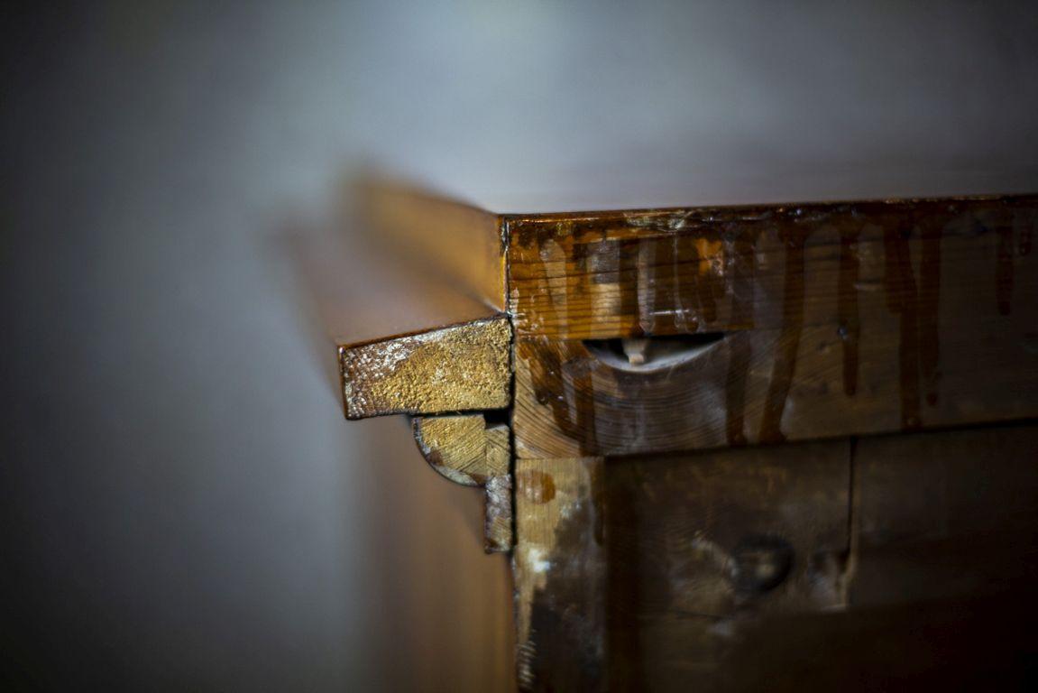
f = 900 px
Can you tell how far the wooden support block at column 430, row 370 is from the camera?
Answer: The wooden support block at column 430, row 370 sits about 21.5 cm away.
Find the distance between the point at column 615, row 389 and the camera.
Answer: Roughly 22.2 cm.
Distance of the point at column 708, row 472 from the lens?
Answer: Estimated at 23.6 cm.
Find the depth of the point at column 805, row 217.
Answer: Roughly 22.0 cm from the viewpoint.
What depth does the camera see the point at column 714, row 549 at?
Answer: 23.9 cm or so.
